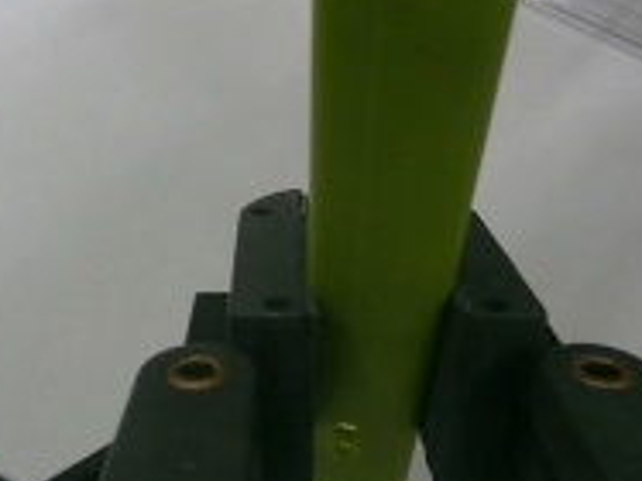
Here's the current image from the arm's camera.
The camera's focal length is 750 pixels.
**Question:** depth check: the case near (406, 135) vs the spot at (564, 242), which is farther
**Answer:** The spot at (564, 242)

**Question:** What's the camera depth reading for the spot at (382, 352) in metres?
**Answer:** 0.083m

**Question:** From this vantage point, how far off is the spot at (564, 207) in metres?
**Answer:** 0.210m

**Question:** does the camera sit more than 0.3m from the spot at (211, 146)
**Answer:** No

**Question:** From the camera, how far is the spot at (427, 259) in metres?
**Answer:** 0.075m

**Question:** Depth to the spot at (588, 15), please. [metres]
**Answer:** 0.259m

